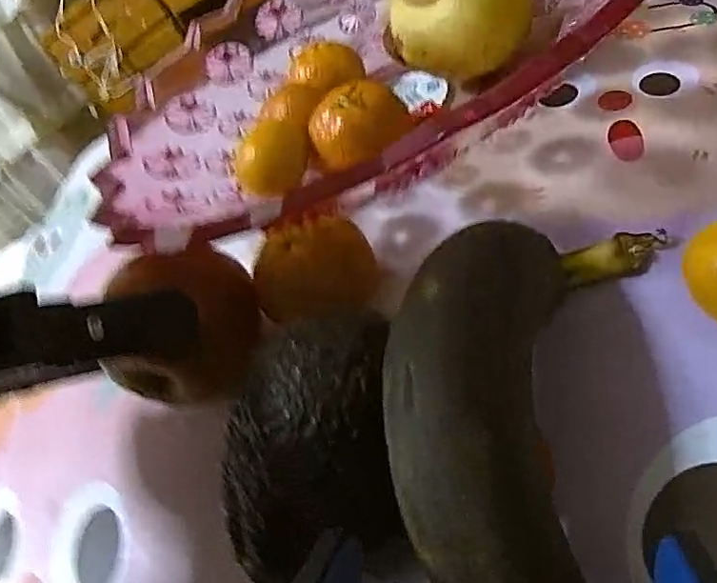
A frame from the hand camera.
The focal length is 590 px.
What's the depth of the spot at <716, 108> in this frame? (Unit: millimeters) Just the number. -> 192
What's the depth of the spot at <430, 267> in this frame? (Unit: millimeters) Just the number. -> 140
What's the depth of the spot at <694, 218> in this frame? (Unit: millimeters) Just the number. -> 169
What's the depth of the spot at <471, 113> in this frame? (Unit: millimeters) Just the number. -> 141
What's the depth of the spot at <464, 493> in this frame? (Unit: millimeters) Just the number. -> 105
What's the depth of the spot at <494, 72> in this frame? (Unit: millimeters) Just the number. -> 253
